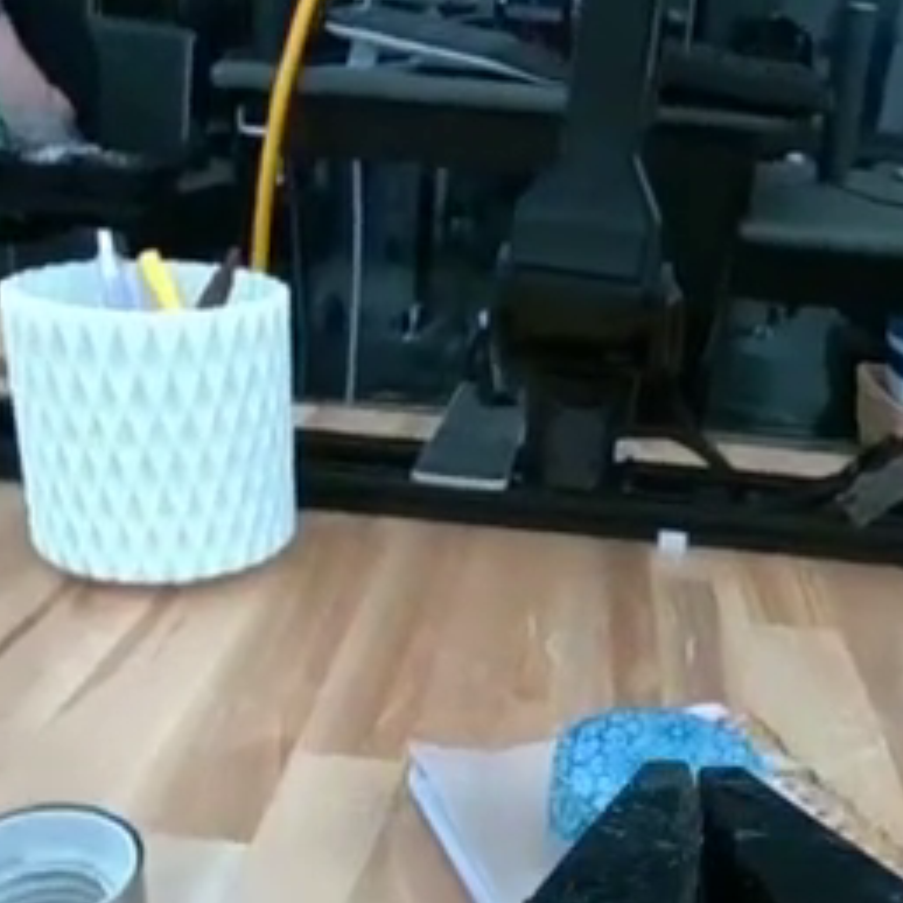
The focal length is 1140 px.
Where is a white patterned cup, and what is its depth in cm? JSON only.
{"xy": [148, 390], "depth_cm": 45.9}
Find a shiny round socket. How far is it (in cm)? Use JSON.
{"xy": [33, 883], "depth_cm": 22.2}
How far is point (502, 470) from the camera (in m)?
0.613
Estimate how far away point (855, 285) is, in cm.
93.4
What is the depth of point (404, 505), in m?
0.599
